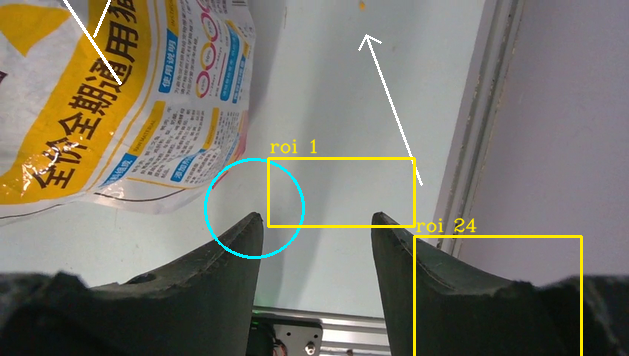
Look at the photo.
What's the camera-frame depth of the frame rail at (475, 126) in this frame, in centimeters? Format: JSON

{"value_cm": 45.4}

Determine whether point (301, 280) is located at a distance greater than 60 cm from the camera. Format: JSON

{"value": false}

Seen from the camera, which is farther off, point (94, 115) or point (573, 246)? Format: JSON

{"value": "point (573, 246)"}

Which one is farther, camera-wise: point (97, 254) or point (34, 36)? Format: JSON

{"value": "point (97, 254)"}

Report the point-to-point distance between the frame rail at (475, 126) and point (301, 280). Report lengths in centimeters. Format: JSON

{"value_cm": 33.2}

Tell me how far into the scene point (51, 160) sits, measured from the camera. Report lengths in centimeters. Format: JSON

{"value_cm": 16.3}

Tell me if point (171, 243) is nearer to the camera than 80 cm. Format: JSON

{"value": true}

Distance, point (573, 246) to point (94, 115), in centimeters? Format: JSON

{"value_cm": 42.7}

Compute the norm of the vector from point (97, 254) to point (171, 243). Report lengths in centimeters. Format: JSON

{"value_cm": 9.7}

